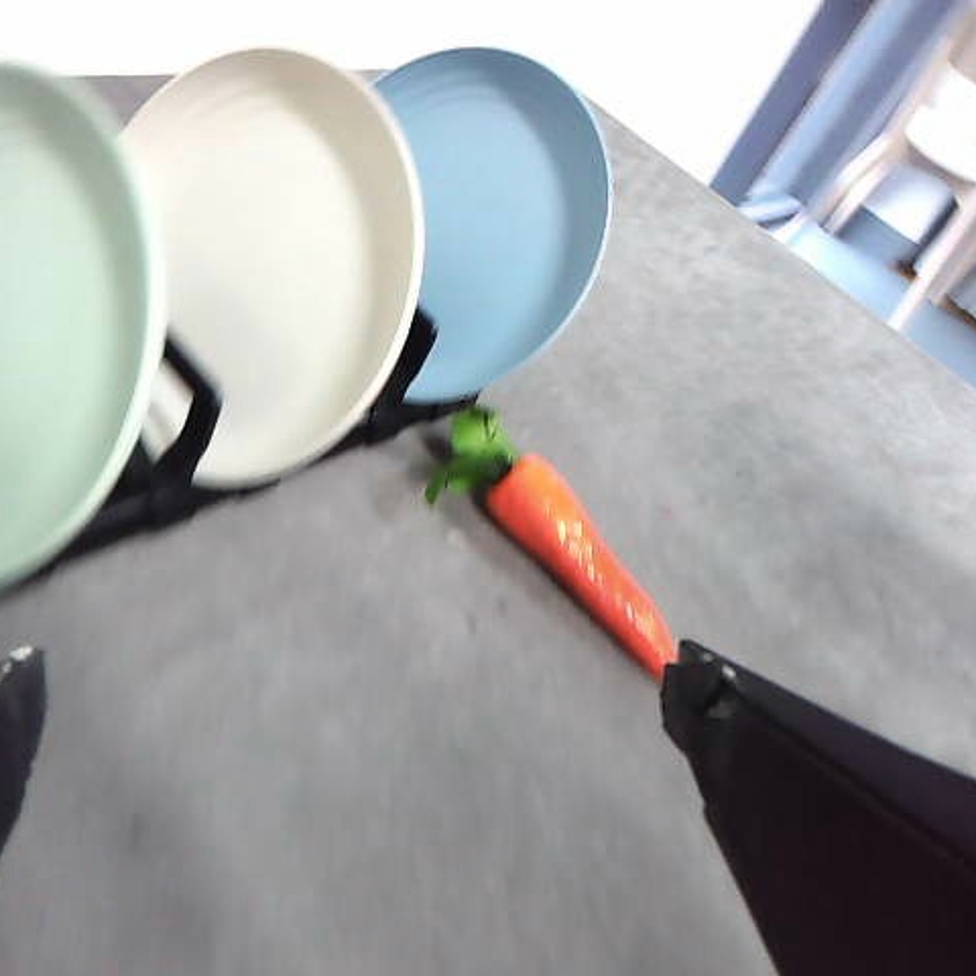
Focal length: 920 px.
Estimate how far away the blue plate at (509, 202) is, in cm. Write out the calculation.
Actual size: about 18.0 cm
Edge pixels: (485, 48), (516, 366)
Apparent size = sqrt((516 - 485)^2 + (366 - 48)^2) = 320 px
Distance = focal length * actual size / apparent size = 920 * 18.0 / 320 = 51.8 cm
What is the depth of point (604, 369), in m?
0.667
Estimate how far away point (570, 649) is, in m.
0.475
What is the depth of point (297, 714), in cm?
40.1
